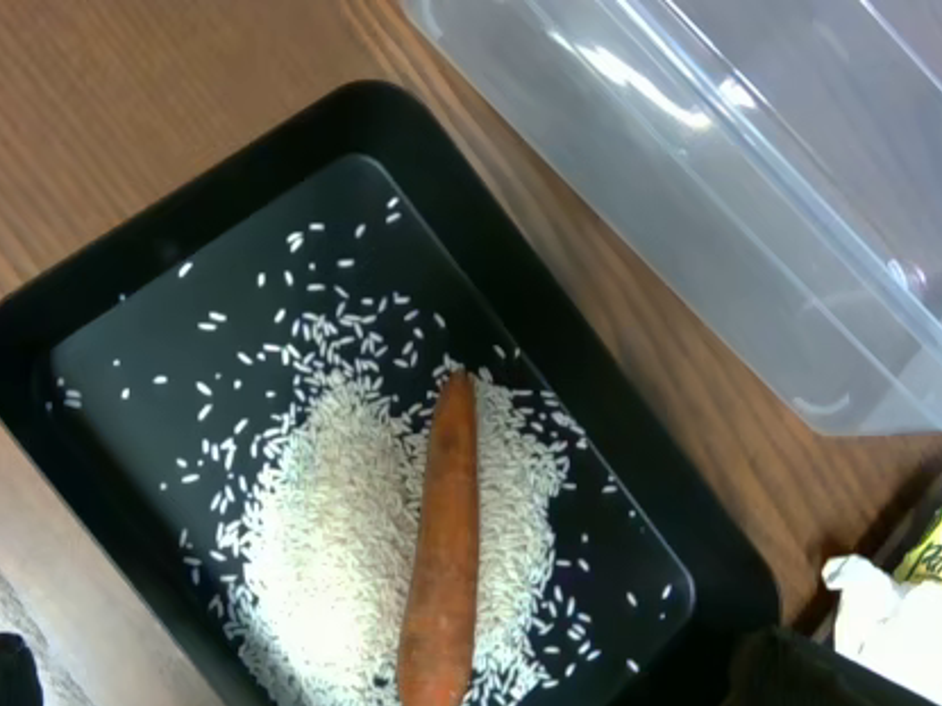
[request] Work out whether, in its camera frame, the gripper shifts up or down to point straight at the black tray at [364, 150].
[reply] That's a move up.
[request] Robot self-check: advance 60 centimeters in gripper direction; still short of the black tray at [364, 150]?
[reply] No.
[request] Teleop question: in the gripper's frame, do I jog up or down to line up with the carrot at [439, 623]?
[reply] It's down.
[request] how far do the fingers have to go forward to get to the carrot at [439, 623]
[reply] Close to 13.3 centimeters.
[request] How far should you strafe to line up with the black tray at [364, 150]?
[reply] Estimate: 0.7 centimeters left.
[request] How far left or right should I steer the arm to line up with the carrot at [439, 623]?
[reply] I'd say 2.1 centimeters right.
